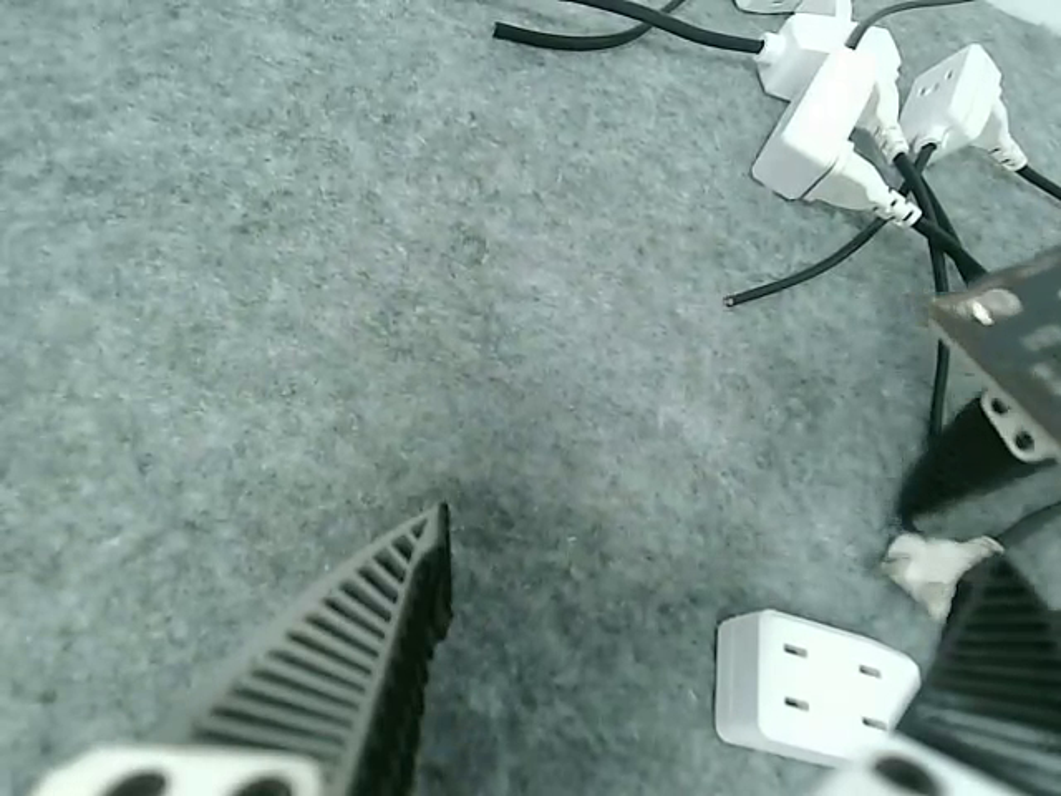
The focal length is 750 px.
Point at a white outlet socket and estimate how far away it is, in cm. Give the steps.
Pixel: (813, 684)
Edge pixels: (794, 758), (826, 625)
Apparent size = sqrt((826 - 794)**2 + (758 - 625)**2) = 137 px
True size ~ 3.1 cm
Distance from the camera = focal length * true size / apparent size = 750 * 3.1 / 137 = 17.0 cm
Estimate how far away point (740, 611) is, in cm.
19.8
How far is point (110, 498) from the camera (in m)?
0.16
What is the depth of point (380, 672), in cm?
8.8
